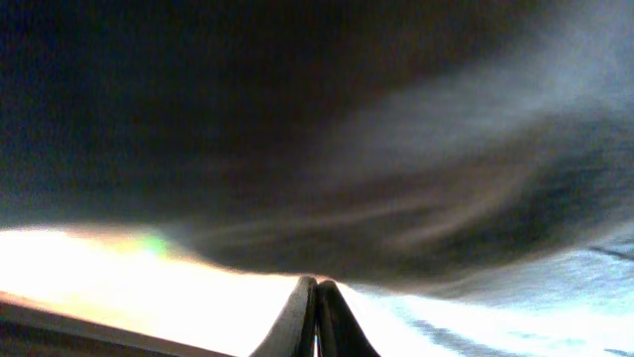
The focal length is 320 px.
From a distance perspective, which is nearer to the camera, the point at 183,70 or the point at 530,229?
the point at 183,70

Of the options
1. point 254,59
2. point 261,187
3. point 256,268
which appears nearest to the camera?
point 254,59

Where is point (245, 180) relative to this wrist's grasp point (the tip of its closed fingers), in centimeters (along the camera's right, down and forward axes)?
(-2.1, -3.3, 0.0)

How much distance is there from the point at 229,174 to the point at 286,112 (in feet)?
0.09

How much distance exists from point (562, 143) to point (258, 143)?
8.4 centimetres

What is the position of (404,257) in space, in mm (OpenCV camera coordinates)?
(31, 27, 114)

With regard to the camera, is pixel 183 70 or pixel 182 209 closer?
pixel 183 70

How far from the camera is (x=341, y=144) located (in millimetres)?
89

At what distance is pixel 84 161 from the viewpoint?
0.300ft

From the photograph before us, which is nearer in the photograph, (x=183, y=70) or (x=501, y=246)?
(x=183, y=70)

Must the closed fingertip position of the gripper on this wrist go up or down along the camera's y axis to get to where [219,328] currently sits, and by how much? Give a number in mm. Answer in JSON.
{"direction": "down", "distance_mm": 36}

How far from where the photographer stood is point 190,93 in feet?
0.27

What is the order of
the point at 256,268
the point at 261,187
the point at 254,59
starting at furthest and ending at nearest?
the point at 256,268 > the point at 261,187 > the point at 254,59

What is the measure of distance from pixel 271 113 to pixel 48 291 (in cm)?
12.9

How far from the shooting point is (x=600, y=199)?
97 millimetres

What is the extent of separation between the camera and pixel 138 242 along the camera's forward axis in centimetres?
11.0

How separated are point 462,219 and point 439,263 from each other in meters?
0.02

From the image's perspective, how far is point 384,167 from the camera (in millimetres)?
93

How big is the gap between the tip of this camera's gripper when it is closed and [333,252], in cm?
2.0

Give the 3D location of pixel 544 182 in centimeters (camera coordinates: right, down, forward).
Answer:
(6.7, 0.1, 9.5)

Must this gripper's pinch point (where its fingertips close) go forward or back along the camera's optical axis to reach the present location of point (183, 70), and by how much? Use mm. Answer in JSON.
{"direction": "back", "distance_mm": 18}

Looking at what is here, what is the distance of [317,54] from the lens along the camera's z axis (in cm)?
7.5

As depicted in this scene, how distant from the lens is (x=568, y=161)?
0.09 metres

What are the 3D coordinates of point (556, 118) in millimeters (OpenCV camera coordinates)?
(62, -16, 83)

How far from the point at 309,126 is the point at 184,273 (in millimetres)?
77

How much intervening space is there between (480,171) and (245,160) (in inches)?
2.68

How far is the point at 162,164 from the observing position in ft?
0.30
